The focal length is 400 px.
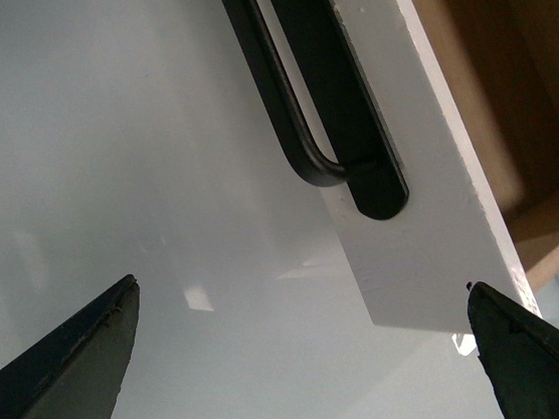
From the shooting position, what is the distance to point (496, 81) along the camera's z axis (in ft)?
0.936

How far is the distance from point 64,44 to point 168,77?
0.074 meters

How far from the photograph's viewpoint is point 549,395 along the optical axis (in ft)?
0.250

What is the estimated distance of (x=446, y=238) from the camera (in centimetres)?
15.6

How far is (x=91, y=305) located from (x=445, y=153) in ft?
0.403

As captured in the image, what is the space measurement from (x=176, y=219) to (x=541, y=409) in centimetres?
24.9

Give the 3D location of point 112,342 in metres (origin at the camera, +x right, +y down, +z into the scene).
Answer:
(-0.035, 0.028, 0.084)

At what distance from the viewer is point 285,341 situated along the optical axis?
1.033 feet

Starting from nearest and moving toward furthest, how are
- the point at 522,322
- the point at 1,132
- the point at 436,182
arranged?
the point at 522,322 → the point at 436,182 → the point at 1,132

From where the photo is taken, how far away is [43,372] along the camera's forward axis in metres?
0.066

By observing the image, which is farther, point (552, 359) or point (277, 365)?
point (277, 365)

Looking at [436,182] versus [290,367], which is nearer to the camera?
[436,182]

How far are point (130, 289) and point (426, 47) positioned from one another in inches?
4.90

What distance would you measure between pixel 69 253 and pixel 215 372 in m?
0.128

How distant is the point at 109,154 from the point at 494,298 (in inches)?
10.10

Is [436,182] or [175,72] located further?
[175,72]

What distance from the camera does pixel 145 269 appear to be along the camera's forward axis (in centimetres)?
27.3

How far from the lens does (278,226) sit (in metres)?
0.332

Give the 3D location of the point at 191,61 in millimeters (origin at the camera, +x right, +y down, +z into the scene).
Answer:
(-71, -120, 321)

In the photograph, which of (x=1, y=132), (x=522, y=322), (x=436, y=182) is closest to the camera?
(x=522, y=322)

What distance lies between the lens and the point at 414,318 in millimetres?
180

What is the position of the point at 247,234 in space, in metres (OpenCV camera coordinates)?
(-0.025, 0.020, 0.317)

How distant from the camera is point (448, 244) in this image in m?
0.156
